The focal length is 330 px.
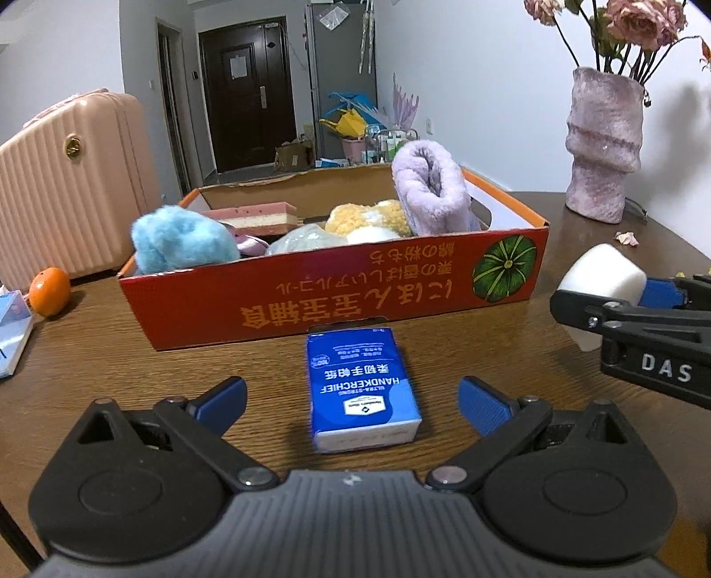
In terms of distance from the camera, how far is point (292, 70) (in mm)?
3597

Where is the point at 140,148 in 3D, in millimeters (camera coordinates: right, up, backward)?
(-290, 202, -349)

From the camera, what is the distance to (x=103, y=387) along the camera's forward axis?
0.200 metres

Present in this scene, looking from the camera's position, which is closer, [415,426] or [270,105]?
[415,426]

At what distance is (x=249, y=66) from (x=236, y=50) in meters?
0.307

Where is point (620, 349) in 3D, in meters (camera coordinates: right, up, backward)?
(0.103, -0.020, -0.097)

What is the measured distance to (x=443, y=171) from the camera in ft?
0.789

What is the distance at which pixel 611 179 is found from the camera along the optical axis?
0.369 metres

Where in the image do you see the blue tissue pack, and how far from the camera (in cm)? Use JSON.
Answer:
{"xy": [360, 391], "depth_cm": 16.4}

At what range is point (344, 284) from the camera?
8.72 inches

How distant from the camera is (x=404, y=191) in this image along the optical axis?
240mm

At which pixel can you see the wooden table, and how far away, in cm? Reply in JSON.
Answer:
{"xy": [512, 310], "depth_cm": 25.2}

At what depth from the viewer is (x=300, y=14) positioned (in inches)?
122.13

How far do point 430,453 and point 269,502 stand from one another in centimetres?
13.1

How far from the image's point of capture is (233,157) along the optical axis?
13.520ft

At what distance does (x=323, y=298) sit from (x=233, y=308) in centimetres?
6.3

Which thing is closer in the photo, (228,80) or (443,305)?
(443,305)

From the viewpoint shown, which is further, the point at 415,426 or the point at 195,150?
the point at 195,150

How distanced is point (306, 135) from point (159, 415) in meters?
4.602
